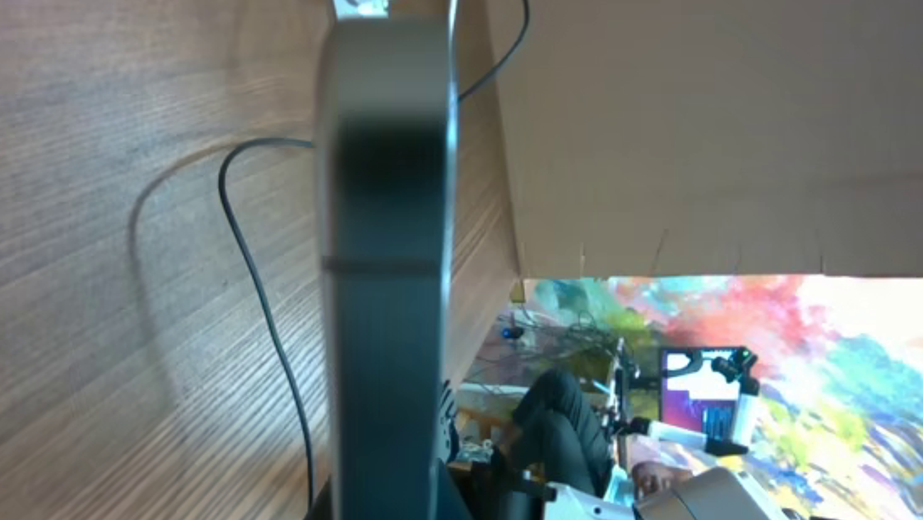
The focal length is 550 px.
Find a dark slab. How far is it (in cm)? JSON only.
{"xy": [390, 239], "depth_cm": 4.9}
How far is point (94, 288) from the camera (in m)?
0.283
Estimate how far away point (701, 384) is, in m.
2.172
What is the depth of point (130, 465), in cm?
30.4
